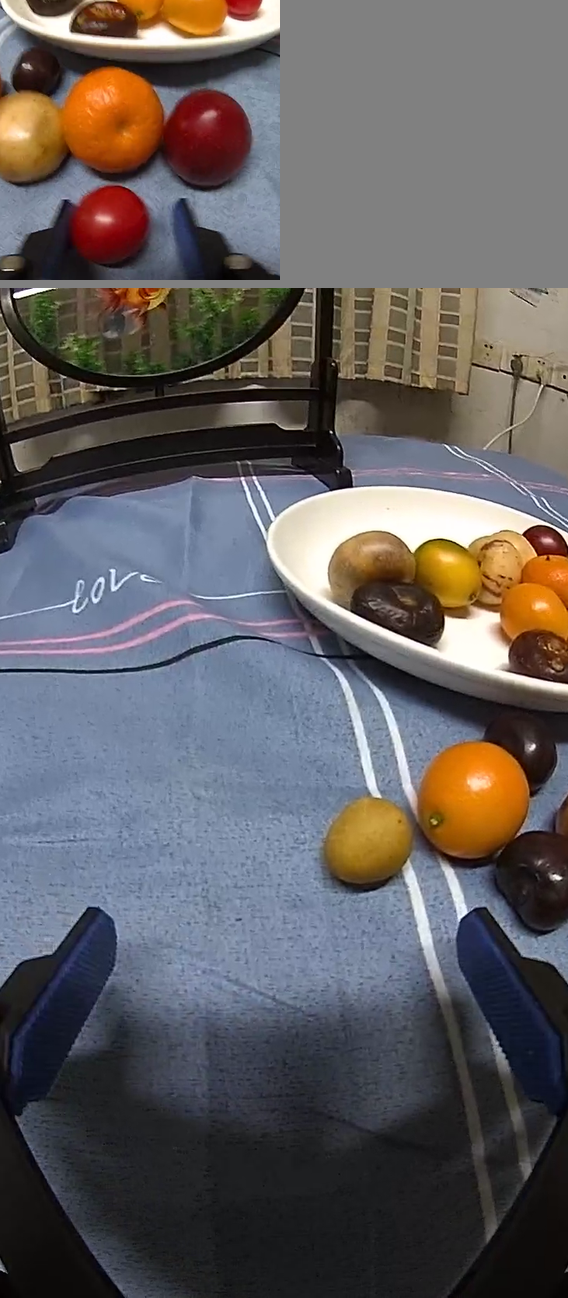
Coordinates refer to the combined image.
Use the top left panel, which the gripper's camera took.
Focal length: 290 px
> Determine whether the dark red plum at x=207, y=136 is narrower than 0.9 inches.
No.
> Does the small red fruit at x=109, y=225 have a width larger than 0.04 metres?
No.
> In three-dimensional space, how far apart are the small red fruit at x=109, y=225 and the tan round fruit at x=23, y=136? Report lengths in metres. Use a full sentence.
The vector from the small red fruit at x=109, y=225 to the tan round fruit at x=23, y=136 has a length of 0.06 metres.
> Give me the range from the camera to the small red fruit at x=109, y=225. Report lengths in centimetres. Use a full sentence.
The distance from the camera to the small red fruit at x=109, y=225 is 10 centimetres.
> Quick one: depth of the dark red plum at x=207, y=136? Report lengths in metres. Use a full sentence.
The dark red plum at x=207, y=136 has a depth from the camera of 0.11 metres.
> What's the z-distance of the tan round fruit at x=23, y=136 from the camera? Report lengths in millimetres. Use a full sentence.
The distance between the lens and the tan round fruit at x=23, y=136 is 123 millimetres.
